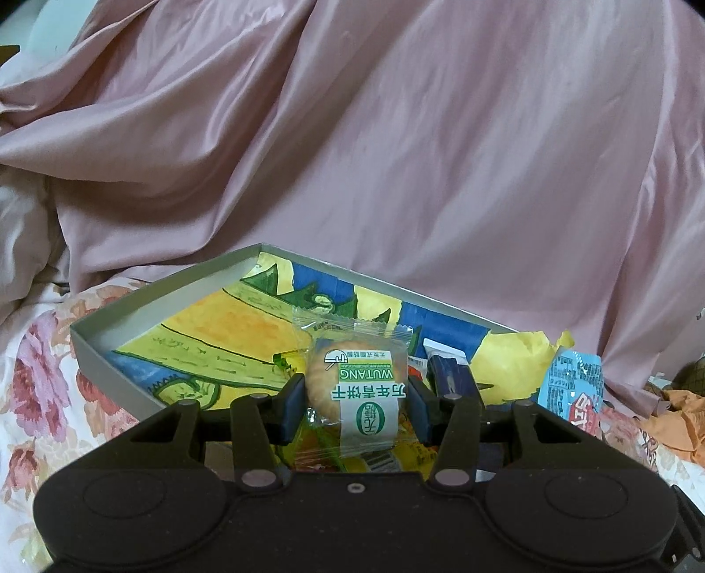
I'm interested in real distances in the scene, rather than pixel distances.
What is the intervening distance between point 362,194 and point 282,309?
188mm

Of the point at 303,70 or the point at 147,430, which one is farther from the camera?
the point at 303,70

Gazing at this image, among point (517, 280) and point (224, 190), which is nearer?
point (224, 190)

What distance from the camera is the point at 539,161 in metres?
0.31

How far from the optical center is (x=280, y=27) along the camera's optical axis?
23.9 centimetres

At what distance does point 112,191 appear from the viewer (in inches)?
10.01

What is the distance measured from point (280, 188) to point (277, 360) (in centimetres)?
27.3

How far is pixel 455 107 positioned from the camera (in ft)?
1.10

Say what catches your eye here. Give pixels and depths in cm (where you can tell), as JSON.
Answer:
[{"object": "floral bedspread", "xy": [35, 379]}, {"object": "shallow grey box", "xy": [114, 326], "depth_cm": 18.2}, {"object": "clear-wrapped round biscuit packet", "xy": [358, 388]}]

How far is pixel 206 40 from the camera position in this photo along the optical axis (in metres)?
0.25

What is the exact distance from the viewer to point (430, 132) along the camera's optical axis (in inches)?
14.02

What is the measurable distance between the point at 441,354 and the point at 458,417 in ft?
0.68

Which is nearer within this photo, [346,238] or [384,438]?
[384,438]

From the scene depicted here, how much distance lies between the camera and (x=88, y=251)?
0.25 metres

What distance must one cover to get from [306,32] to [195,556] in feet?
1.21

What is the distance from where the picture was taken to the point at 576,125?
28.0 centimetres

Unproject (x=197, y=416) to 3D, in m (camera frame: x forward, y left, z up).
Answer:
(0.082, 0.045, -0.032)

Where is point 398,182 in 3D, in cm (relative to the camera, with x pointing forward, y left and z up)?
(38.3, -5.1, 14.9)
